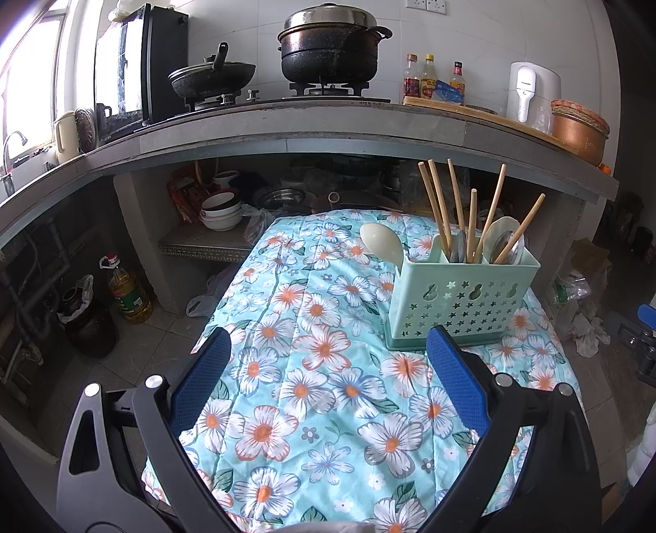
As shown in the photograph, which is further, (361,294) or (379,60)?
(379,60)

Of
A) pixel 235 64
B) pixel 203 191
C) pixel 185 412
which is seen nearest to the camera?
pixel 185 412

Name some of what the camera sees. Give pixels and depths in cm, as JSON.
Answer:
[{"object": "oil bottle", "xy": [127, 287], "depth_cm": 84.3}, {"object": "mint green utensil holder", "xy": [459, 299], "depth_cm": 26.9}, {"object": "floral tablecloth", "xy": [312, 369], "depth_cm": 28.6}, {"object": "black pot", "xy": [328, 45], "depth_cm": 45.1}, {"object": "grey concrete counter", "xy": [328, 123], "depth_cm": 45.1}, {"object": "cream spoon", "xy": [381, 246], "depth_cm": 28.6}]

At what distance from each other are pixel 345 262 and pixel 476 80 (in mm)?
1005

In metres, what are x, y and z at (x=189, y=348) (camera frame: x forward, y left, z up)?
(0.863, 0.570, -0.356)

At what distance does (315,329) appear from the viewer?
1.080 feet

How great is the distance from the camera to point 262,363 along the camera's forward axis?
0.955 feet

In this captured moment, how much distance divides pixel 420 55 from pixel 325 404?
114.5 centimetres

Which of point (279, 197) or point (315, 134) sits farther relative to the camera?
point (279, 197)

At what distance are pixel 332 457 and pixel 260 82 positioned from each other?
1.225 m

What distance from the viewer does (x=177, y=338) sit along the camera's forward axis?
896mm

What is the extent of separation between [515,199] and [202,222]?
1.175 metres

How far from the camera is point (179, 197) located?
0.848m

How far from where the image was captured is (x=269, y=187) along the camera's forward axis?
1.005 meters

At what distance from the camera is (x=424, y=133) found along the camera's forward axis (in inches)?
16.99

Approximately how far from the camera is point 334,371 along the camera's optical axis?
286mm

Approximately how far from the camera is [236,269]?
113.4cm

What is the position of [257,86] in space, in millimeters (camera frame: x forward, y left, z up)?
(881, 319, 768)
